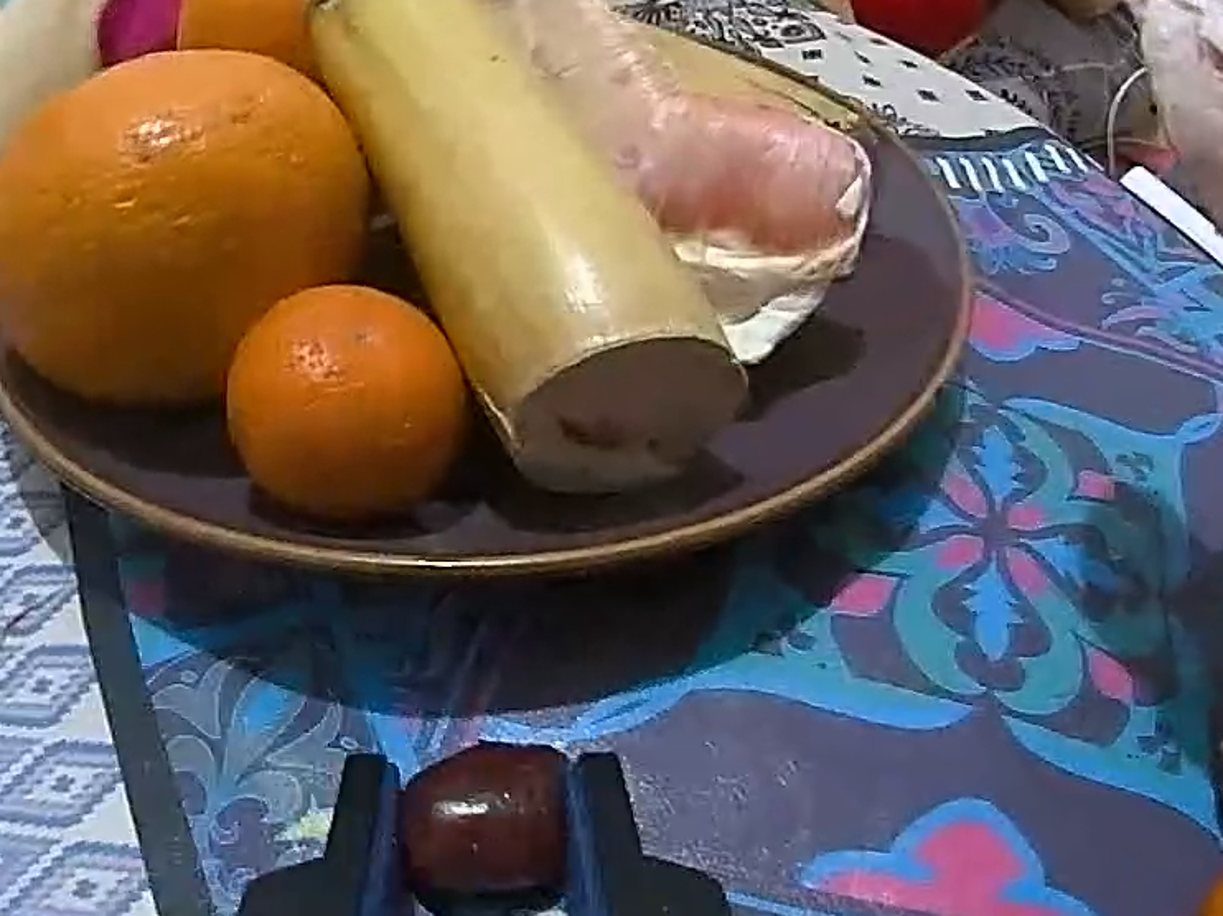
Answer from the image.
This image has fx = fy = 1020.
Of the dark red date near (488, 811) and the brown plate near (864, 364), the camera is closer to the dark red date.
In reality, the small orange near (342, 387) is 3.2cm wide.
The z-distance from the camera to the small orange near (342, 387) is 13.0cm.
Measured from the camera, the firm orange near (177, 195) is 13.3cm away.
